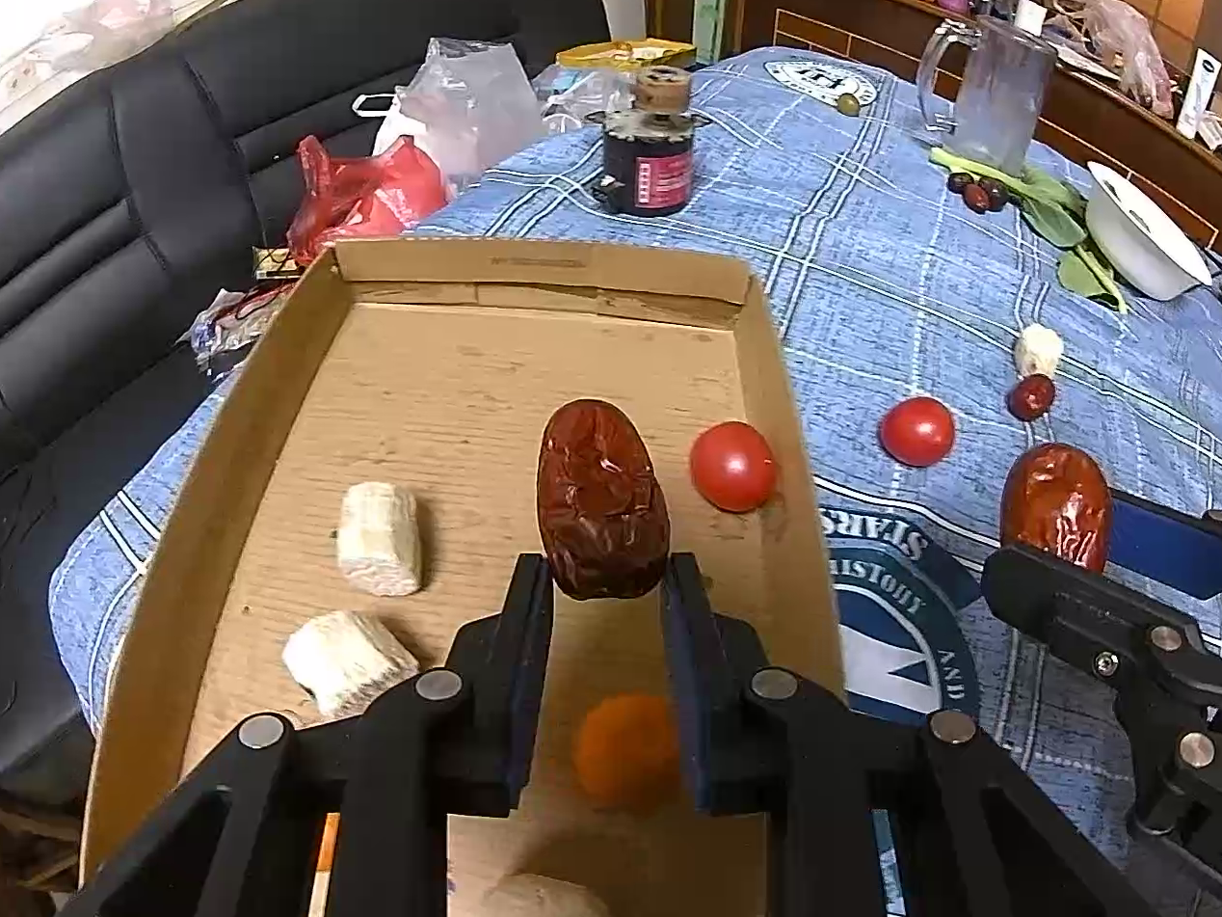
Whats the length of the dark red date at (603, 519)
4.2 cm

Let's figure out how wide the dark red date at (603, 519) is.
2.5 cm

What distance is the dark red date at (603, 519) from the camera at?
11.0 cm

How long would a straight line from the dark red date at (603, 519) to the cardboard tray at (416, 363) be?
17.4 cm

